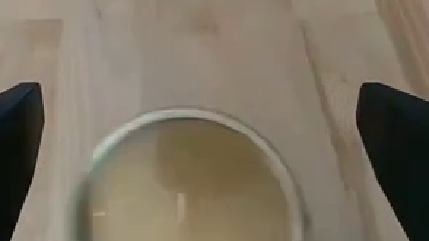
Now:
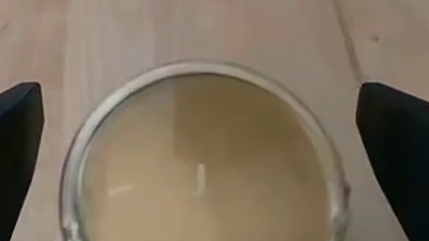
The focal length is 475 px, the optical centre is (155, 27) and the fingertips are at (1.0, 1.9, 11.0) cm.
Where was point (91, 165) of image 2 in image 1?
[94, 199]
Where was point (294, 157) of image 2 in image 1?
[261, 191]
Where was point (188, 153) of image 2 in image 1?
[173, 187]
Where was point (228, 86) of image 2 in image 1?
[209, 129]
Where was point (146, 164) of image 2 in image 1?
[138, 195]
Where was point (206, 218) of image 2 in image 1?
out of view
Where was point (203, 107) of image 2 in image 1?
[187, 147]
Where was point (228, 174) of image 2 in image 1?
[206, 206]
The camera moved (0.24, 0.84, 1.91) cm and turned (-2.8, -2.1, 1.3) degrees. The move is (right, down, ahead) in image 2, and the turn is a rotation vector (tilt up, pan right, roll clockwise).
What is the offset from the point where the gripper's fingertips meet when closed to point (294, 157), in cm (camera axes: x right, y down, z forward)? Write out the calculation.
In image 1: (261, 191)
Lens distortion: small
With the camera's turn undone = (261, 191) rotated by (2.8, 2.1, -1.3) degrees = (281, 164)
Parallax in x = 281 − 294 = -13 px
Pixels from centre = 281 − 155 = 126 px
Depth = (focal length × move right − pixels from centre × move ahead) ÷ parallax = (475 × 0.24 − 126 × 1.91) ÷ (-13) = (114 − 240.66) ÷ (-13) = -126.66 ÷ (-13) = 9.7 cm
Right of the camera = (x − centre x) × depth ÷ focal length = (294 − 155) × 9.7 ÷ 475 = 2.8 cm
Down from the camera = (y − centre y) × depth ÷ focal length = (157 − 27) × 9.7 ÷ 475 = 2.7 cm
Offset = (right, down, depth) − fingertips = (2.8, 2.7, 9.7) − (1.0, 1.9, 11.0) = (1.8, 0.8, -1.3) cm
If I closed now, would that point be between the fingertips? yes
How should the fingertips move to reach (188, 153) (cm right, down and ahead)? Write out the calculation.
In image 1: (173, 187)
Lens distortion: small
With the camera's turn undone = (173, 187) rotated by (2.8, 2.1, -1.3) degrees = (193, 161)
Parallax in y = 161 − 153 = 8 px, too small to triangulate
Depth ≈ 9.9 cm
Right of the camera = (x − centre x) × depth ÷ focal length = (188 − 155) × 9.9 ÷ 475 = 0.7 cm
Down from the camera = (y − centre y) × depth ÷ focal length = (153 − 27) × 9.9 ÷ 475 = 2.6 cm
Offset = (right, down, depth) − fingertips = (0.7, 2.6, 9.9) − (1.0, 1.9, 11.0) = (-0.3, 0.7, -1.1) cm
If I closed now, would that point be between the fingertips? yes
